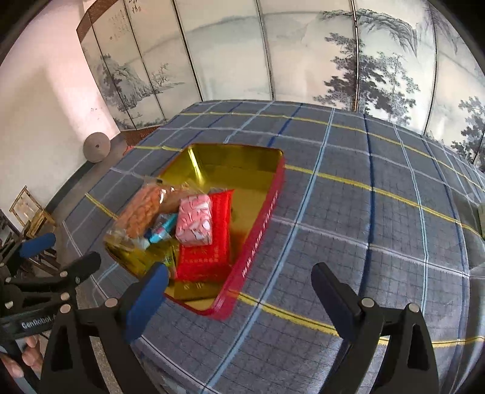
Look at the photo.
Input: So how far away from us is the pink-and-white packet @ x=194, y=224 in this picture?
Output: 16.5 cm or so.
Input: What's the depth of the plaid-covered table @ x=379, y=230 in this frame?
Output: Estimated at 19.6 cm.
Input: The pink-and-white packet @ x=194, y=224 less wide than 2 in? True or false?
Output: True
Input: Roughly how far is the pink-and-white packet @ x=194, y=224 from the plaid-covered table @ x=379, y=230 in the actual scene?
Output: They're about 23.1 cm apart.
